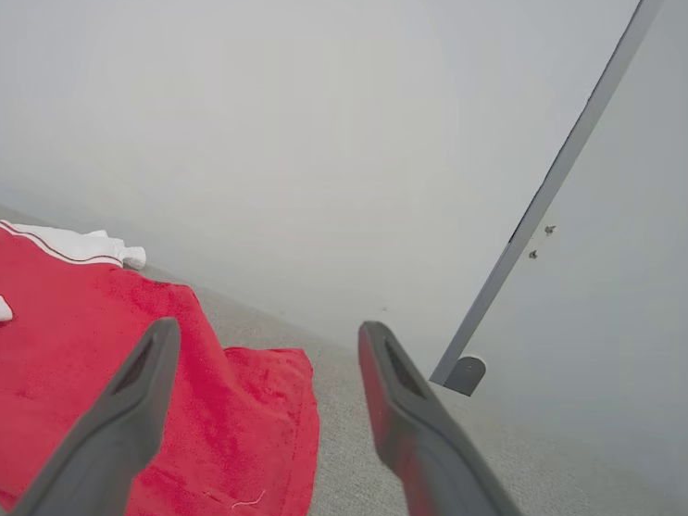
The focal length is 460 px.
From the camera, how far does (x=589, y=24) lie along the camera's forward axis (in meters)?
0.463

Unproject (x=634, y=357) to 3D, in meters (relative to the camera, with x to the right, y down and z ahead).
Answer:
(0.395, 0.136, 0.696)

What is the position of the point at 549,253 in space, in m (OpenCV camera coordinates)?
(0.264, -0.006, 0.648)

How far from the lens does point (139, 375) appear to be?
0.084m

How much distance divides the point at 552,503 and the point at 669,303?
39.2 centimetres

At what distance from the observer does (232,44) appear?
1.729 feet

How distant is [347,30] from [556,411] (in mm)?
636

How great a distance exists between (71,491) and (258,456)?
0.860ft

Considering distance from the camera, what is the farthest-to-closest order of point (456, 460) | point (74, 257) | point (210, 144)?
point (210, 144)
point (74, 257)
point (456, 460)

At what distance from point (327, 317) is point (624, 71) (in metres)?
0.451

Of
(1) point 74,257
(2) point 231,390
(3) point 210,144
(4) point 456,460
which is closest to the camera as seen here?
(4) point 456,460

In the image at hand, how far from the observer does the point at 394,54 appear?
0.504m

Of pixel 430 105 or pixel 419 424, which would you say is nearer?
pixel 419 424

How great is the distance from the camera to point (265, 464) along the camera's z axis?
29.9 cm

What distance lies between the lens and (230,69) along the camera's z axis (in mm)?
542

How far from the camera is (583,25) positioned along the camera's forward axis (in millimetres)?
463

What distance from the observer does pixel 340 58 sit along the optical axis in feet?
1.692

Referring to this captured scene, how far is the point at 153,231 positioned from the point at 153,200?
0.168 feet

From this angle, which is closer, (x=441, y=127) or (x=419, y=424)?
(x=419, y=424)

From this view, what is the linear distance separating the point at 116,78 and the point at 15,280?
1.093 feet

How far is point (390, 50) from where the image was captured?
0.502m

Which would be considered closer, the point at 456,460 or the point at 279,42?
the point at 456,460

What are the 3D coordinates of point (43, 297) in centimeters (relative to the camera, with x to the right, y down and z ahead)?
(-26.5, 3.6, 36.4)
